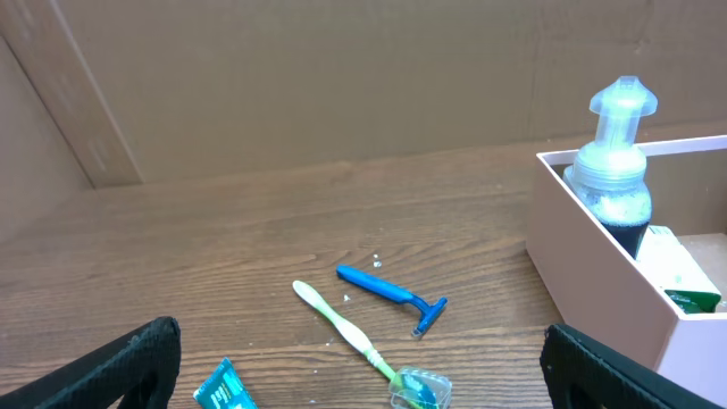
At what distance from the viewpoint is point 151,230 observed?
0.51m

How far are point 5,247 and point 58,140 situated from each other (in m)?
0.19

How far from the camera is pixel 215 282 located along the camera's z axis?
1.278 ft

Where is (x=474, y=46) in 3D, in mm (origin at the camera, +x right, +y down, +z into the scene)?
(156, -229, 527)

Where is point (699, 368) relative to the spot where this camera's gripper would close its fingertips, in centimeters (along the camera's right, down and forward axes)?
(15.7, 4.2, 7.6)

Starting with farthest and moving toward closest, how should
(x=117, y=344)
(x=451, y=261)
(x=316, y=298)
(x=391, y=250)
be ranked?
(x=391, y=250) → (x=451, y=261) → (x=316, y=298) → (x=117, y=344)

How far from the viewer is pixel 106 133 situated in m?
0.61

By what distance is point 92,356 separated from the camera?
0.07m

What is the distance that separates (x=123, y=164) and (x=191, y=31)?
274 mm

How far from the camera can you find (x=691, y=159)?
30.8 centimetres

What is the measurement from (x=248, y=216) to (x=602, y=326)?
0.42 metres

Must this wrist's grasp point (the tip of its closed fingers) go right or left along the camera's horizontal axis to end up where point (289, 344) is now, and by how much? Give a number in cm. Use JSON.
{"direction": "left", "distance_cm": 6.2}

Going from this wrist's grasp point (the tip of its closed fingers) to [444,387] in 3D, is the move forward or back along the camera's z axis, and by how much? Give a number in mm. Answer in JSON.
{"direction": "forward", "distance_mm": 141}

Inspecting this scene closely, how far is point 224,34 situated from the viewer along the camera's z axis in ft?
1.71

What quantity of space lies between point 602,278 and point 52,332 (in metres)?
0.47

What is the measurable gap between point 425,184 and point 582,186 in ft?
0.89

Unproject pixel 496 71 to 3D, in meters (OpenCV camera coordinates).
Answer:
(0.195, -0.200, 0.545)

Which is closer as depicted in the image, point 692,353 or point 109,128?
point 692,353

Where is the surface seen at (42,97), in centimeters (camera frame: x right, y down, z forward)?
(-51.0, -17.1, 57.6)

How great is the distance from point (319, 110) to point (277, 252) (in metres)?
0.26

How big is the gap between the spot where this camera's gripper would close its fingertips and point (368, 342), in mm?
204

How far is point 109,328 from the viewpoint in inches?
13.76

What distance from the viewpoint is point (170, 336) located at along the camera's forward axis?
9.1cm

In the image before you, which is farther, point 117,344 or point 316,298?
point 316,298

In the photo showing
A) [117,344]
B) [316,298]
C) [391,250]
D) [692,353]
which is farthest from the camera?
[391,250]

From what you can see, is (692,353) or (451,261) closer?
(692,353)

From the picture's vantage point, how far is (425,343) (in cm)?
28.8
